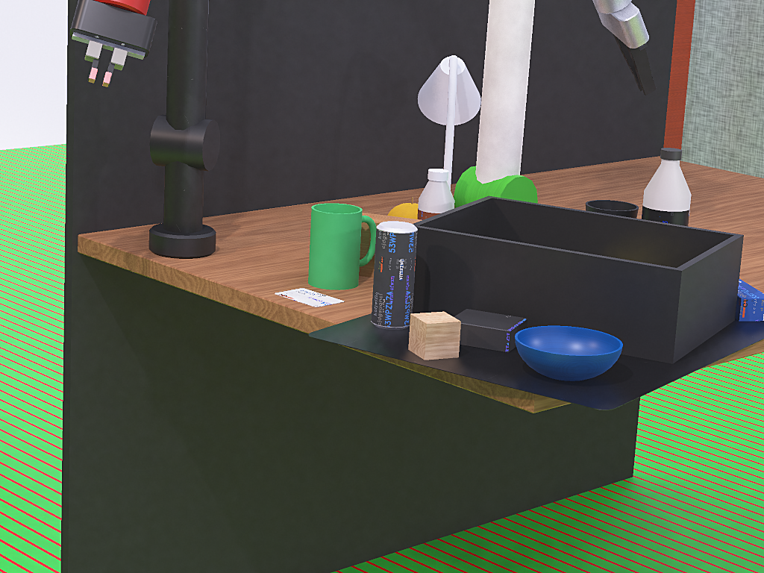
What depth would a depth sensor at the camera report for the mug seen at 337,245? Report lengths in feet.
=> 8.4 feet
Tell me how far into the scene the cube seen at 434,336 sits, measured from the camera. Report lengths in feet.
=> 7.5 feet
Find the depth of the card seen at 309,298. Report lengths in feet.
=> 8.3 feet
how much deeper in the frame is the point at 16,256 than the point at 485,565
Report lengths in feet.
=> 6.9 feet
